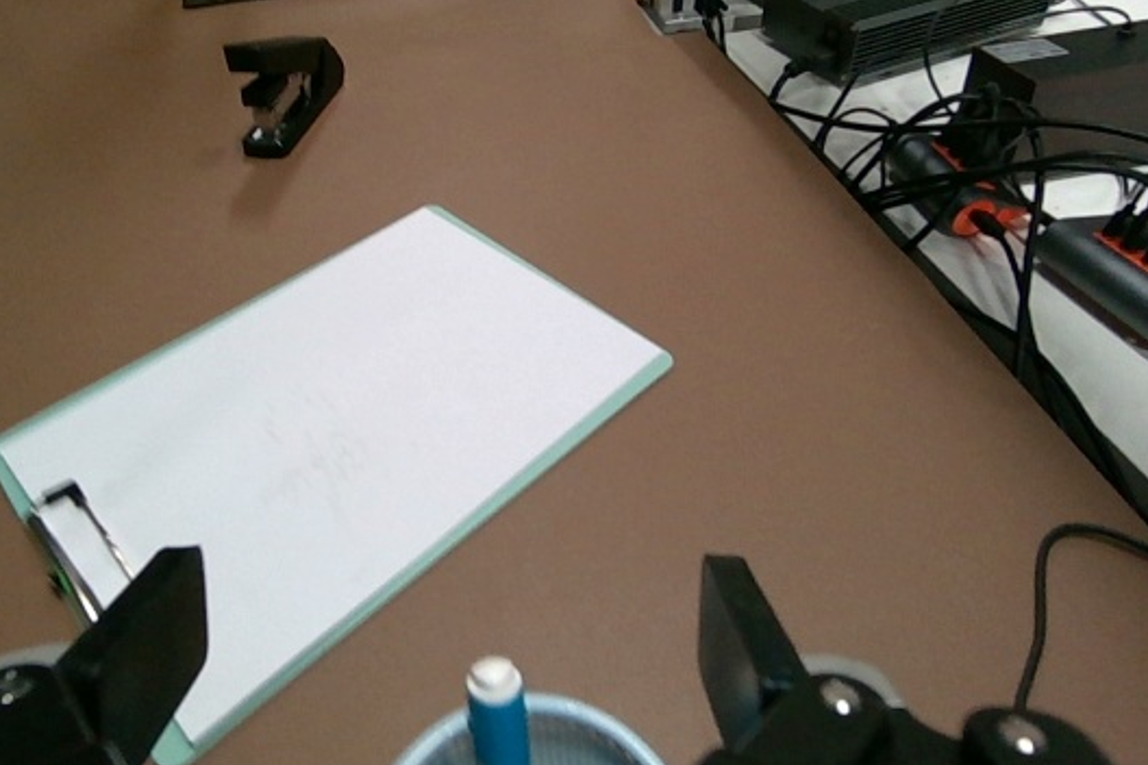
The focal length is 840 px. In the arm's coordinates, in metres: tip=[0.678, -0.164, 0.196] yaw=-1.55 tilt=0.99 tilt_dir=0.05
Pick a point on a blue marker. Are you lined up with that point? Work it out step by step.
Blue marker: at (496, 720)
Spot straight below the gripper: (495, 755)
Gap right in the picture ≈ 0.000 m
Gap up in the picture ≈ 0.006 m
Picture right, in the arm's axes = (cos(yaw), sin(yaw)) = (cos(-1.55), sin(-1.55)) = (0.021, -1.000)
Picture up, in the arm's axes = (-sin(yaw), cos(yaw)) = (1.000, 0.021)
Move = gap right × picture right + gap up × picture up = 0.000 × (0.021, -1.000) + 0.006 × (1.000, 0.021) = (0.006, 0.000) m
Goal = tip + move = (0.678, -0.164) + (0.006, 0.000) = (0.684, -0.164) m
Length of the move = √(0.006² + 0.000²) = 0.006 m
Lined up (within 0.02 m)? 0.006 < 0.02, so yes
